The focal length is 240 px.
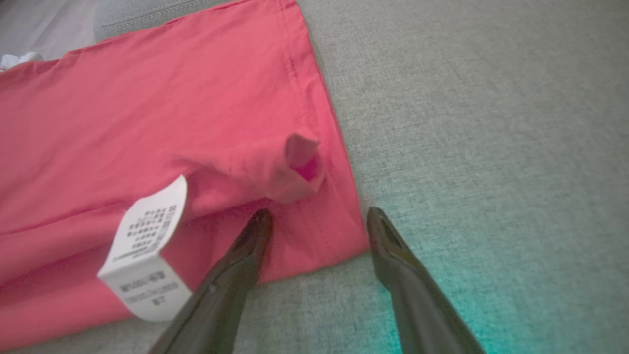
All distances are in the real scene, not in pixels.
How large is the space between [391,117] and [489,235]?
68 mm

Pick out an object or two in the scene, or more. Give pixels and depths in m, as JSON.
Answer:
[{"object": "white care label", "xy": [145, 250], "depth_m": 0.073}]

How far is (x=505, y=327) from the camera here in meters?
0.079

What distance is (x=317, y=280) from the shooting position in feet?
0.301

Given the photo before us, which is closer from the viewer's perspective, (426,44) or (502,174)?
(502,174)

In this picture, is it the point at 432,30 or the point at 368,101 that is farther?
the point at 432,30

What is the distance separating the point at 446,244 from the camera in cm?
9.2

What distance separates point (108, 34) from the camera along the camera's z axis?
0.340 m

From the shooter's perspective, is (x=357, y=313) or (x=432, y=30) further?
(x=432, y=30)

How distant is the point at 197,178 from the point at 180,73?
0.100m

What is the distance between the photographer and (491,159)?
0.105 meters

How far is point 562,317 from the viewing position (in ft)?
0.258

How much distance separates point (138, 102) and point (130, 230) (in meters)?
0.107

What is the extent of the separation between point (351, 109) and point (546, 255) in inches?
4.05

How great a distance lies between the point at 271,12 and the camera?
178 mm

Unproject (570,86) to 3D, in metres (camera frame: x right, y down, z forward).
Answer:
(0.133, -0.057, 0.118)

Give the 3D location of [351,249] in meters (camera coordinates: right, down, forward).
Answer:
(0.014, 0.020, 0.092)

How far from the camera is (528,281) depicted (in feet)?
0.276
